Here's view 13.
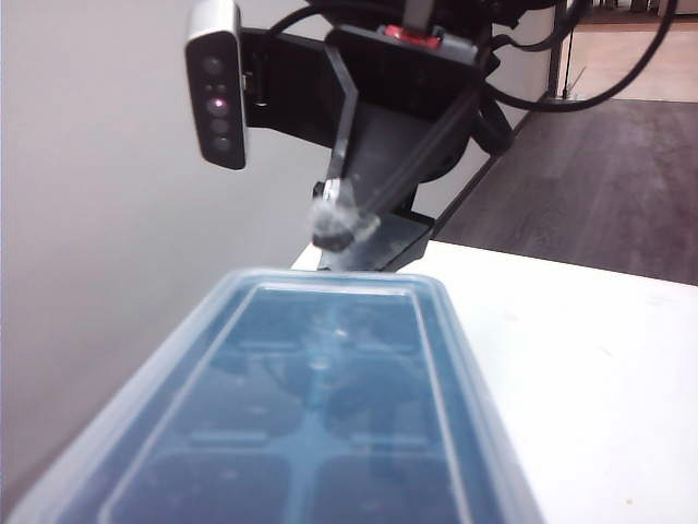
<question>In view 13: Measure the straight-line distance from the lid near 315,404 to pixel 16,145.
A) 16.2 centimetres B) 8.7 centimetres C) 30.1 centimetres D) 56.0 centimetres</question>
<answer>D) 56.0 centimetres</answer>
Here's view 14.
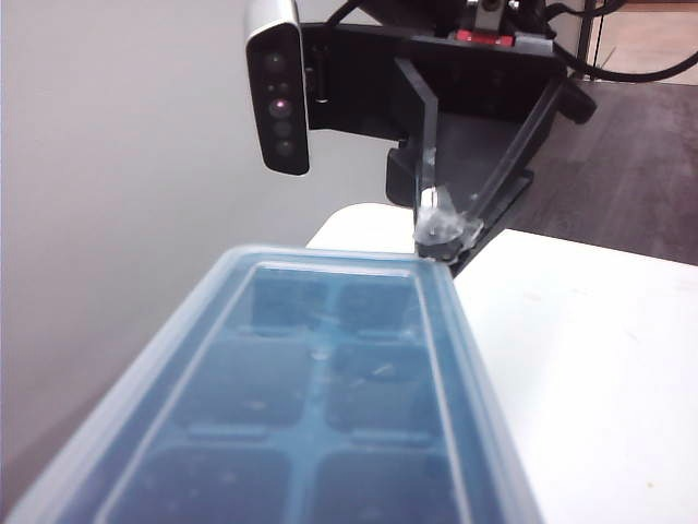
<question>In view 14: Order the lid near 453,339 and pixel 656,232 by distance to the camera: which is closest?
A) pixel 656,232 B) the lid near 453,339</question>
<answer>B) the lid near 453,339</answer>
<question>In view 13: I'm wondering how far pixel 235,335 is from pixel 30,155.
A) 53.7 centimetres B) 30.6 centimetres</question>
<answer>A) 53.7 centimetres</answer>
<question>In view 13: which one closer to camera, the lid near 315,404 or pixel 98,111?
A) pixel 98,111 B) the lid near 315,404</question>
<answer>B) the lid near 315,404</answer>
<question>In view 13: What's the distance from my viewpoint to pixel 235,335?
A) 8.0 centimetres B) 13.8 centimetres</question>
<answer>B) 13.8 centimetres</answer>
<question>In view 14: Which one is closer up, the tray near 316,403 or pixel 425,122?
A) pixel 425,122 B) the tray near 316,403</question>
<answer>B) the tray near 316,403</answer>
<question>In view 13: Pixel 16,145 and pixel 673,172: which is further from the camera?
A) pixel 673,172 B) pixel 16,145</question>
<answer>A) pixel 673,172</answer>
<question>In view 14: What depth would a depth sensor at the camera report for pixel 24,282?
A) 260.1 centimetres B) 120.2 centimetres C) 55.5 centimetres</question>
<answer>C) 55.5 centimetres</answer>
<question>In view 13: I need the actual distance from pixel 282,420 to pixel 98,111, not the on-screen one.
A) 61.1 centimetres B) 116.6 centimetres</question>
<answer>A) 61.1 centimetres</answer>
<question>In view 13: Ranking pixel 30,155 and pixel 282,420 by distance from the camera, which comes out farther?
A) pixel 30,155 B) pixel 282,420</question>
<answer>A) pixel 30,155</answer>
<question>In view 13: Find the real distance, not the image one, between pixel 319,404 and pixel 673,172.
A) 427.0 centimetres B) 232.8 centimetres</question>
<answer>B) 232.8 centimetres</answer>
